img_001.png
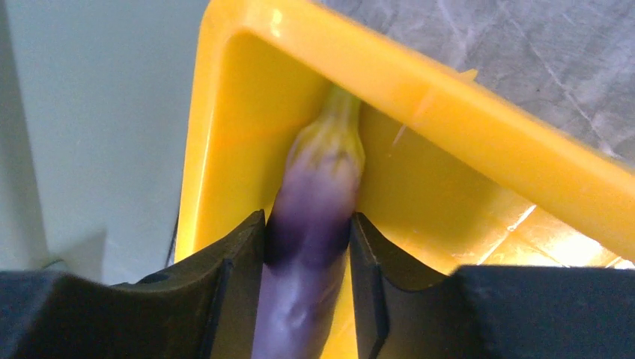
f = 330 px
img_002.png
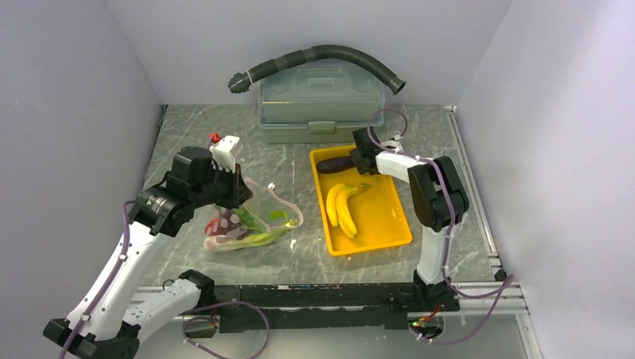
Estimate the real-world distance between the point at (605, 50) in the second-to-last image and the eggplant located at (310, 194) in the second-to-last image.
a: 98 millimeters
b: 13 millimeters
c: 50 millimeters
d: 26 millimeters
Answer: a
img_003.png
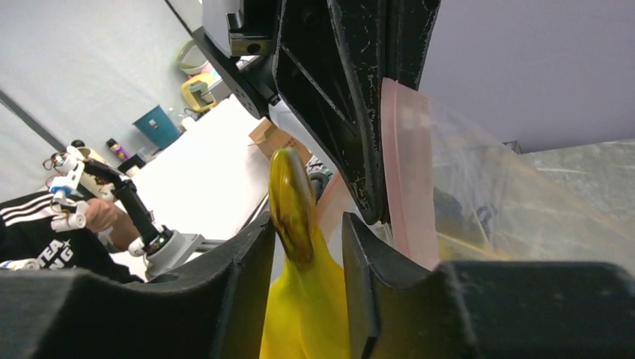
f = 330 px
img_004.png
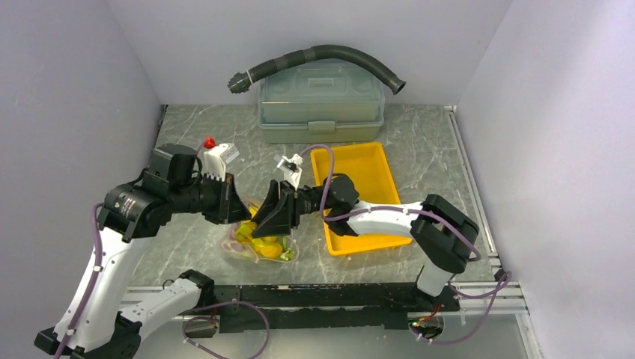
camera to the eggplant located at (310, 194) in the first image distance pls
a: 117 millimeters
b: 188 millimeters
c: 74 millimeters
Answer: a
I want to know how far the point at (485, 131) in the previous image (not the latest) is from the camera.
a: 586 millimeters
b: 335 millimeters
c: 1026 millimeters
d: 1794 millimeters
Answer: a
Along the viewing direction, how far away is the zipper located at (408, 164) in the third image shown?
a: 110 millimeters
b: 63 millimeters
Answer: a
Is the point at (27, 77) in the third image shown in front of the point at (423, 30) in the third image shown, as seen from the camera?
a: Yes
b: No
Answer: b
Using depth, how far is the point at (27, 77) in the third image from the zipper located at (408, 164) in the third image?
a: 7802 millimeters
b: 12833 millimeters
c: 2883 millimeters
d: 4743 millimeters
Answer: c
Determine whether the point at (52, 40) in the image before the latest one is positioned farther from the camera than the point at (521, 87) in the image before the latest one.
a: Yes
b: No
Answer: a
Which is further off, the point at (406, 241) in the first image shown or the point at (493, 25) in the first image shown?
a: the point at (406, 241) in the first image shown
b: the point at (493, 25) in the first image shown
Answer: a
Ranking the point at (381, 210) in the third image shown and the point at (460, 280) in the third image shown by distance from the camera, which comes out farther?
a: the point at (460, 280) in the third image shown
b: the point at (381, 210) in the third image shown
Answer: b
